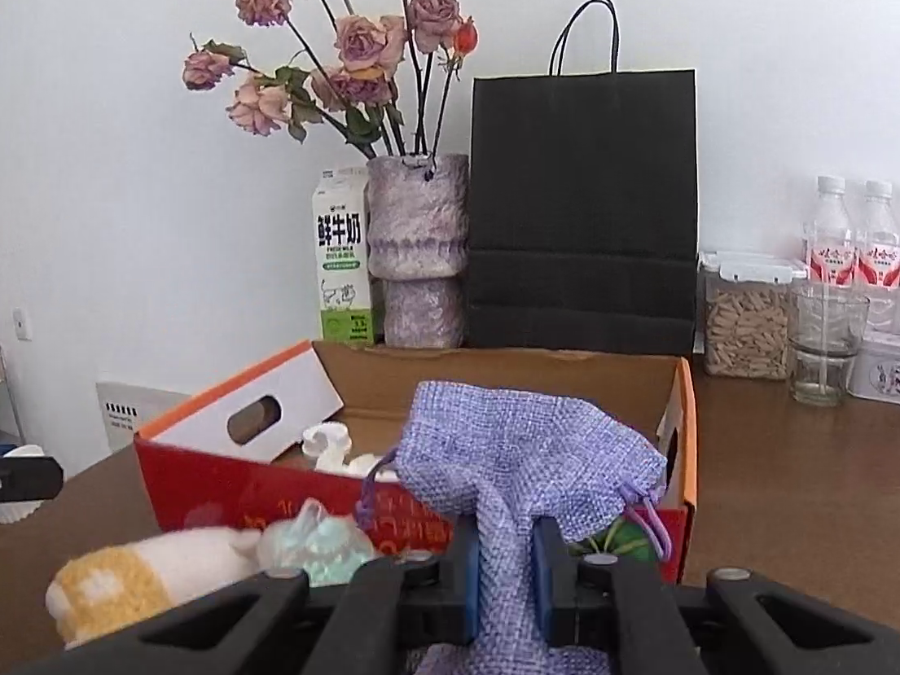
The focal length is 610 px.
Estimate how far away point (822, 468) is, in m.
0.42
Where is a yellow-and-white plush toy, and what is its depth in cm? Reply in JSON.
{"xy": [118, 587], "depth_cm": 21.5}
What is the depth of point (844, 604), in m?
0.27
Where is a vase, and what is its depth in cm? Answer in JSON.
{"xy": [416, 201], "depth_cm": 66.1}
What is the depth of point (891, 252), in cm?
56.8
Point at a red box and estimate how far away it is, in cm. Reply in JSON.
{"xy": [204, 473], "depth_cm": 31.1}
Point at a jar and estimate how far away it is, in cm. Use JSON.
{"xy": [747, 289], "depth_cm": 58.4}
